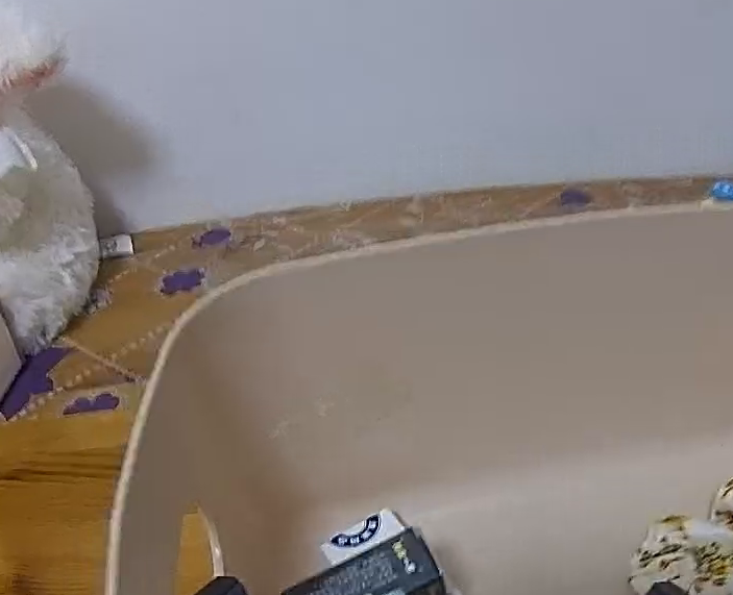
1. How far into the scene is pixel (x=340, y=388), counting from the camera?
27.3 centimetres.
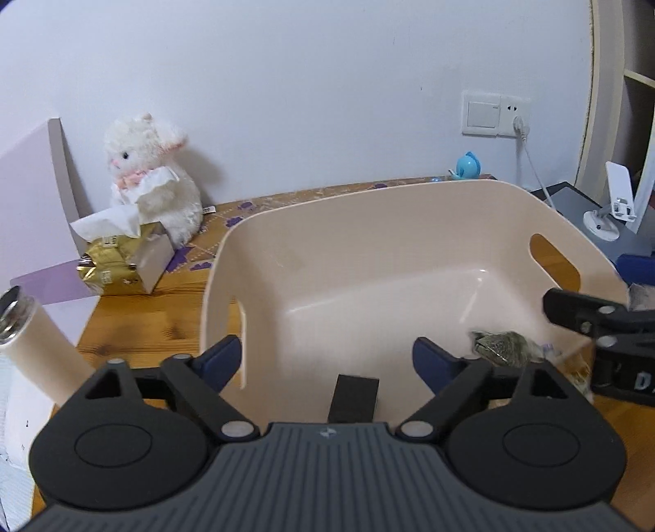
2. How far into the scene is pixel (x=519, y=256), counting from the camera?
28.8 centimetres.
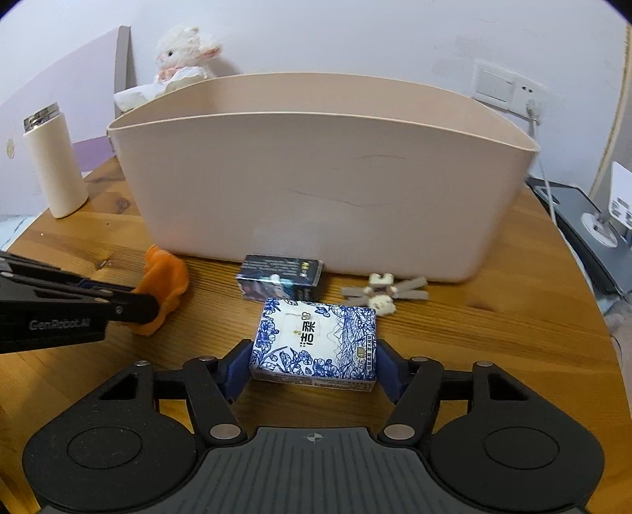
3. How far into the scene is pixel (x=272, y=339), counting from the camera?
13.7 centimetres.
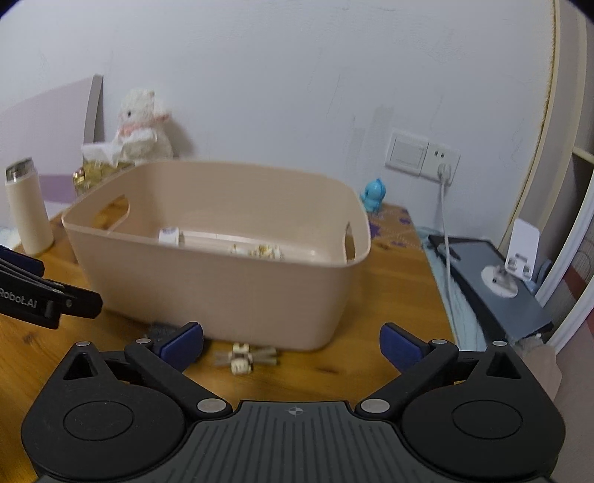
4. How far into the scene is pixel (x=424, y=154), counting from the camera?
55.2 centimetres.
